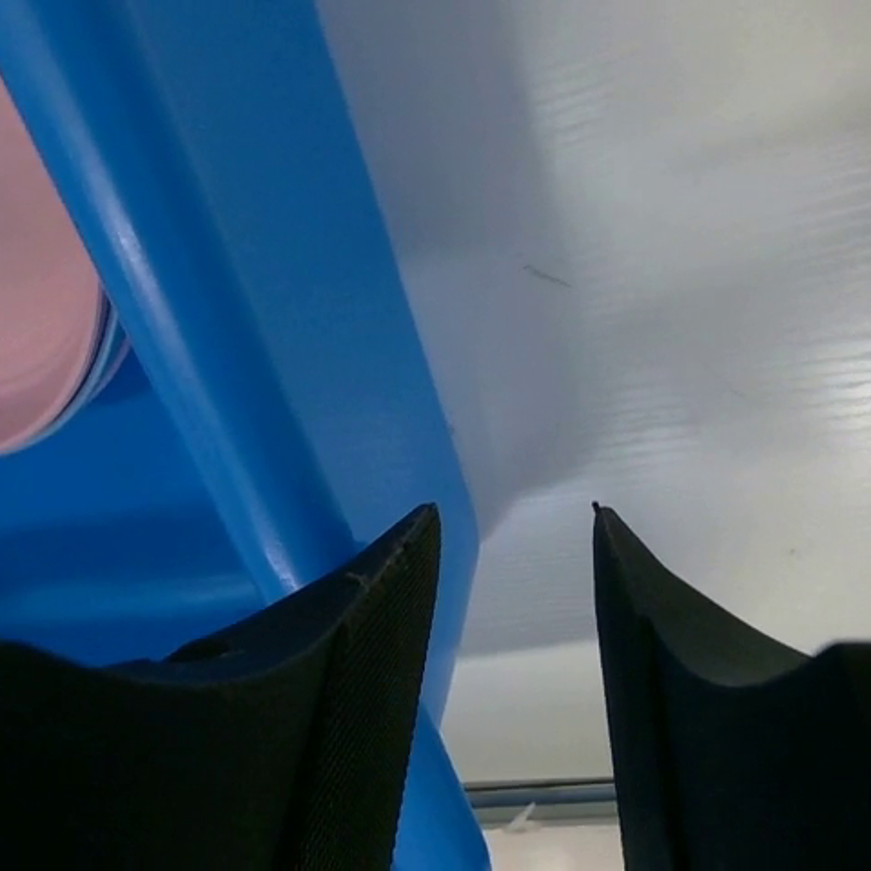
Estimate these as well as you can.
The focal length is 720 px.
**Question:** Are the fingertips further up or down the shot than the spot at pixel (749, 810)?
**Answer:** up

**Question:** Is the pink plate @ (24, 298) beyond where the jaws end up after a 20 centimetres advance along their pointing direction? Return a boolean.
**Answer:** false

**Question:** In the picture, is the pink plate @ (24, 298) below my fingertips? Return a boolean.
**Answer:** false

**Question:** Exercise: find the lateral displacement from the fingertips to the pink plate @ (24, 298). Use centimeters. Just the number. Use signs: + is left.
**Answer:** 17.8

